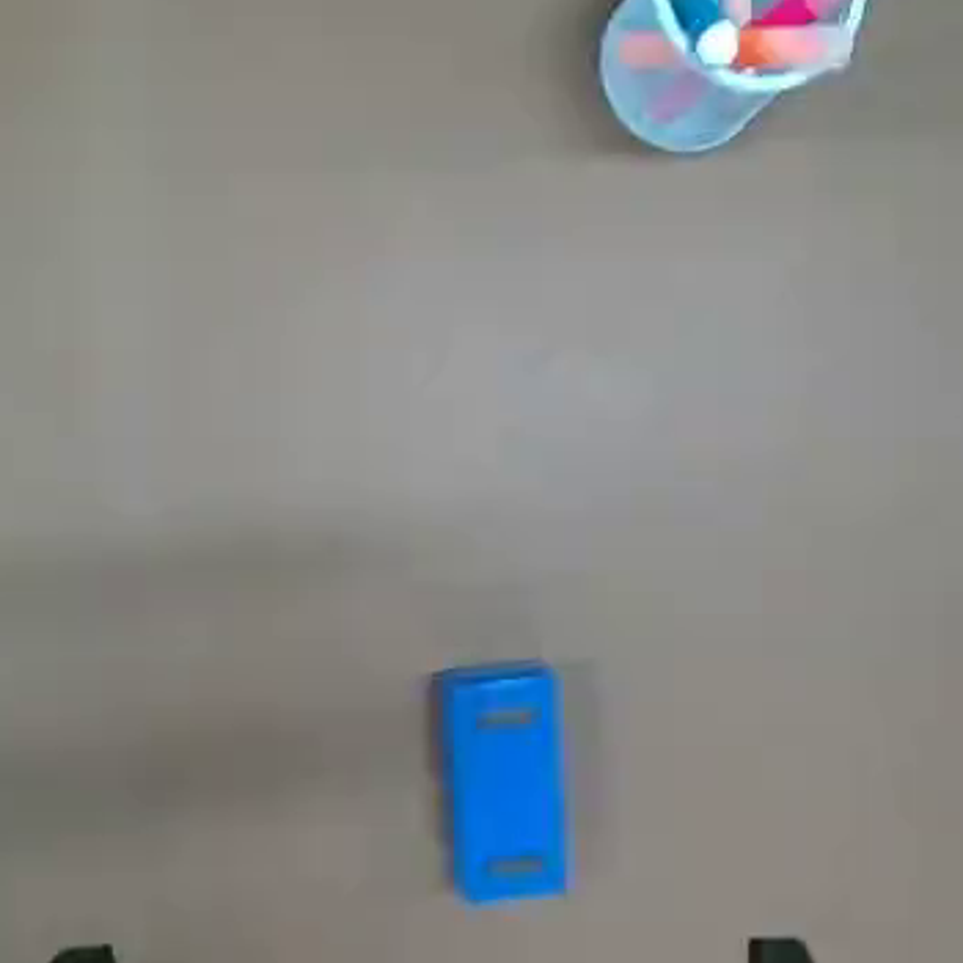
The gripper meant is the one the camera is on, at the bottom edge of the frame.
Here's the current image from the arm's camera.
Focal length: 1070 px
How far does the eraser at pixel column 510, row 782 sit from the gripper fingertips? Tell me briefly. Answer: About 34.8 centimeters from the eraser at pixel column 510, row 782.
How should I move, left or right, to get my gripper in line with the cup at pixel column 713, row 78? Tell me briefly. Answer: Looks like right.
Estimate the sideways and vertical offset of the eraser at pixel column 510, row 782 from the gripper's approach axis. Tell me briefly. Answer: Shift 1.1 centimeters right and 8.3 centimeters down.
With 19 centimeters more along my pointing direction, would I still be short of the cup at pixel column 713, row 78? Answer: Yes.
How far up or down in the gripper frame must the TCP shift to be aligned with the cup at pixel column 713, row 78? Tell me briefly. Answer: Around 22.2 centimeters up, I think.
